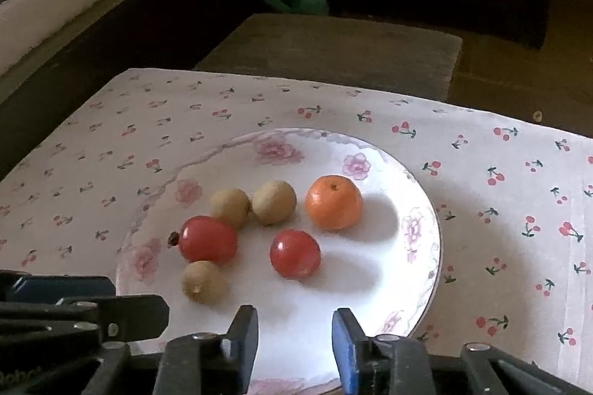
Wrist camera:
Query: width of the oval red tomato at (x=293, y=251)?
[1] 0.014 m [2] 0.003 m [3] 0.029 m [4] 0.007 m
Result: [3] 0.029 m
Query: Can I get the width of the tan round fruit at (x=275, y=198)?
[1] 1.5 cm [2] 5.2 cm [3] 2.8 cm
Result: [3] 2.8 cm
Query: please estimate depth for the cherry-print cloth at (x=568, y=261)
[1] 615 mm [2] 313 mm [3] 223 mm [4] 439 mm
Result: [3] 223 mm
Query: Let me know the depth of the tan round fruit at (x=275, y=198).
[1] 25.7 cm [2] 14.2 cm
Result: [1] 25.7 cm
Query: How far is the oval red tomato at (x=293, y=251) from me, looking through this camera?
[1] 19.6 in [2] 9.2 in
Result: [2] 9.2 in
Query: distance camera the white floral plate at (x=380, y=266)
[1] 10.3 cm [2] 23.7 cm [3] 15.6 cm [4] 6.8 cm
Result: [2] 23.7 cm
